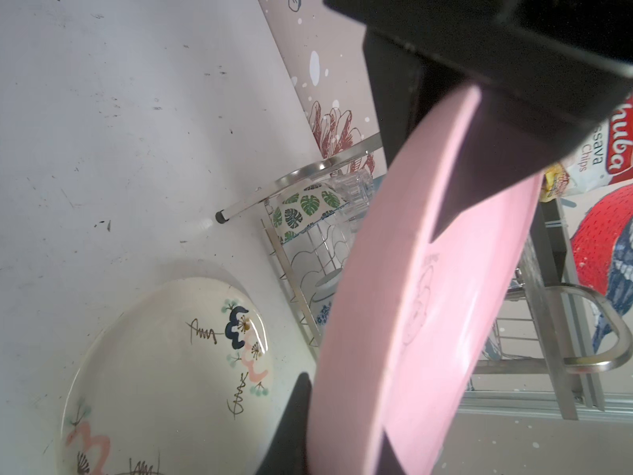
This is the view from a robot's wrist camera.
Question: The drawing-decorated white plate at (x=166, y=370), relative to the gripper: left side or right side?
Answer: It's left for the drawing-decorated white plate.

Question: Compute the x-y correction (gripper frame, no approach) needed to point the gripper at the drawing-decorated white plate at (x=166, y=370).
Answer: Shift 15.3 cm left and 13.4 cm down.

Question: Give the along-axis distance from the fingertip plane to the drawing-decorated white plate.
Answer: About 11.1 cm.

